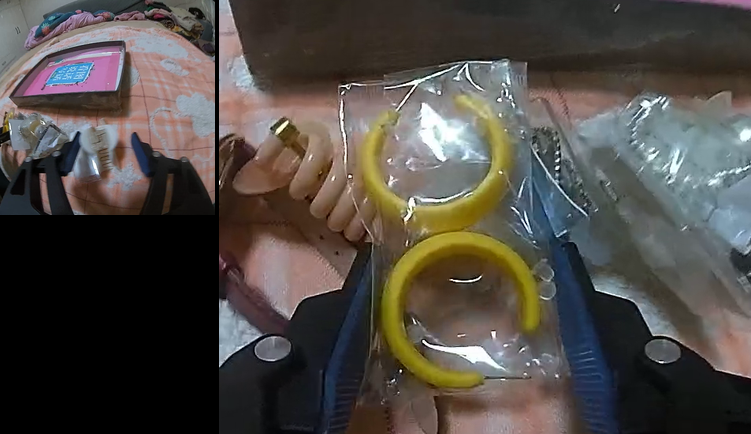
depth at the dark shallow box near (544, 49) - 16.5 cm
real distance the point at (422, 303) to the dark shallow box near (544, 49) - 10.1 cm
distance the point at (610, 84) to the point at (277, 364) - 15.6 cm
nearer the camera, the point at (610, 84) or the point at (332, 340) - the point at (332, 340)
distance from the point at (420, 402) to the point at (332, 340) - 4.8 cm
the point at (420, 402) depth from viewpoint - 12.3 cm
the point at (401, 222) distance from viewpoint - 11.6 cm
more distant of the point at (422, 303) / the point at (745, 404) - the point at (422, 303)
